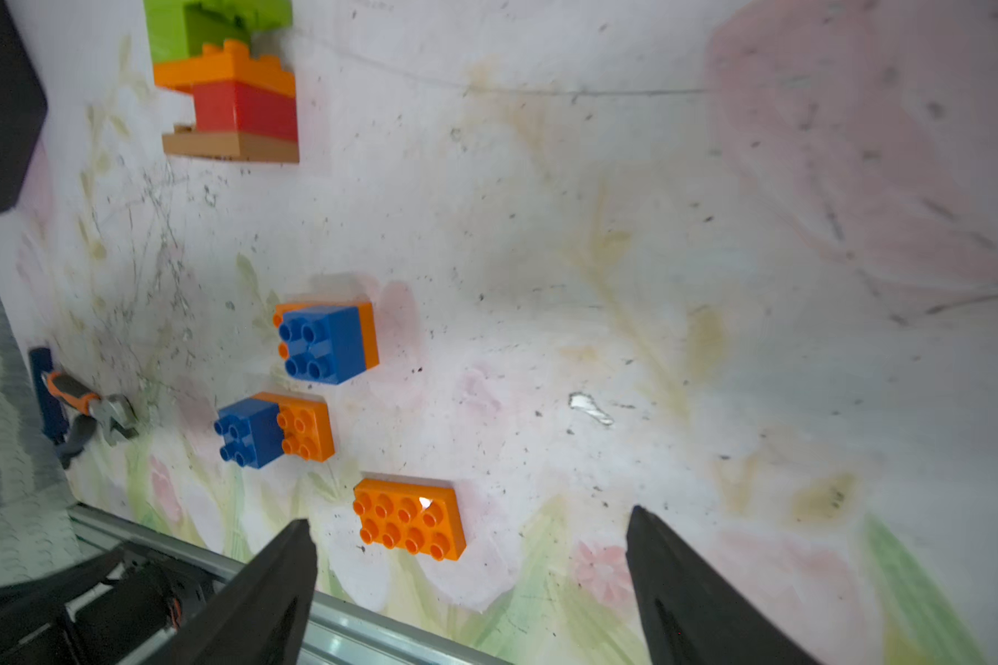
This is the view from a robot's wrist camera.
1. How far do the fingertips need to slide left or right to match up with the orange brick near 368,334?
Left by 0.052 m.
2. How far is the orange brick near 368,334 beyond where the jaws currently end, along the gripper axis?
Roughly 0.104 m.
